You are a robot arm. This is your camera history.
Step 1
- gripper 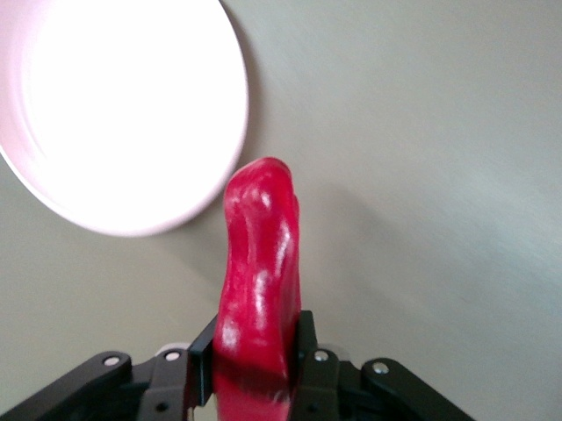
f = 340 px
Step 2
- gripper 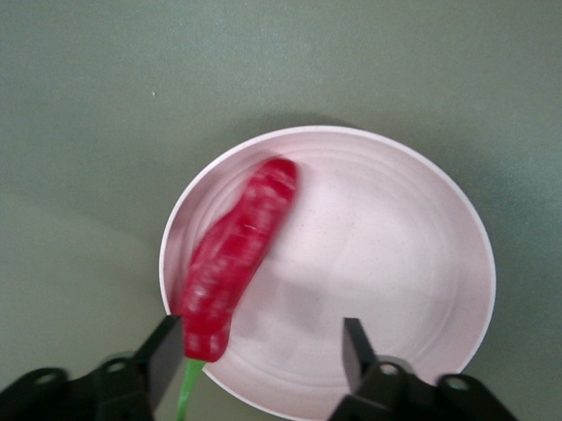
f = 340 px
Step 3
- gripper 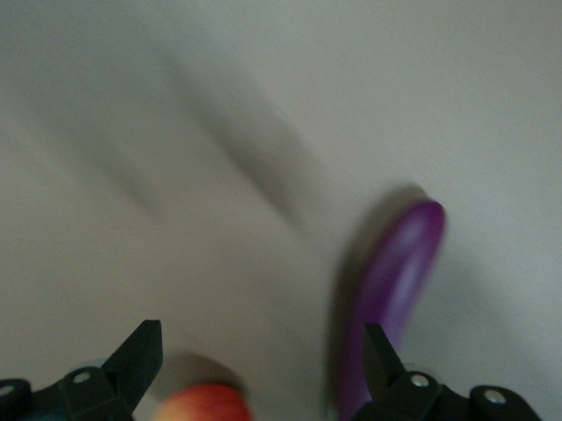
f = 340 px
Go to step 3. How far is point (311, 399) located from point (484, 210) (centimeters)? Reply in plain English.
Somewhere around 20.4 centimeters.
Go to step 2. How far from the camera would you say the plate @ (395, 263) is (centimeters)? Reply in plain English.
That's 21.3 centimeters.
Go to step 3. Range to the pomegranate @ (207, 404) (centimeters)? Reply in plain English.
Somewhere near 24.7 centimeters.
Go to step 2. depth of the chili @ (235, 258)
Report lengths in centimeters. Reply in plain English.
19.9 centimeters from the camera.
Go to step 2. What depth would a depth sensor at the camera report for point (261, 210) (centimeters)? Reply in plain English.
About 19.3 centimeters.
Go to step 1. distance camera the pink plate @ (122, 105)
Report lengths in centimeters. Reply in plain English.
Depth: 25.0 centimeters.
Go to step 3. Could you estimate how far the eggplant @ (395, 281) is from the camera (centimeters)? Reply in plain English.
Roughly 21.4 centimeters.
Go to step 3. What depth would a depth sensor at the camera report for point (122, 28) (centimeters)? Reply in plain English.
I'd say 20.4 centimeters.
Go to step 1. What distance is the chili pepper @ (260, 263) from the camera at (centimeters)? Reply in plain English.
It's roughly 11.2 centimeters from the lens.
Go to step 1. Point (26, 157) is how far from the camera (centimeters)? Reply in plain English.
The camera is 25.7 centimeters from point (26, 157).
